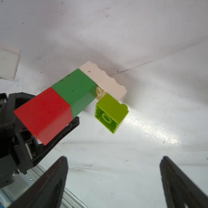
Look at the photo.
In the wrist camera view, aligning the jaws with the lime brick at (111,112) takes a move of 0 centimeters left and 2 centimeters up.
